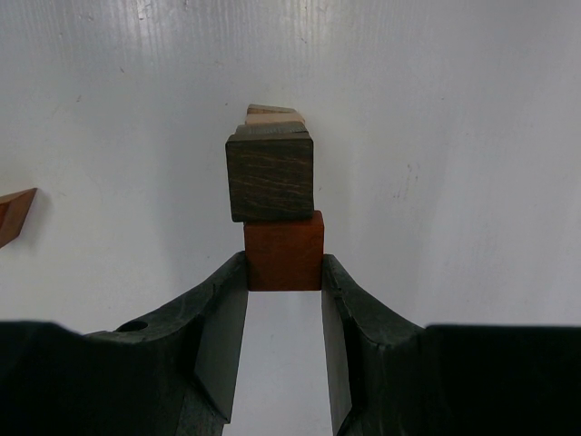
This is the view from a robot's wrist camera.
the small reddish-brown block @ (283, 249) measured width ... 2.9 cm
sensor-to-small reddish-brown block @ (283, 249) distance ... 13.6 cm
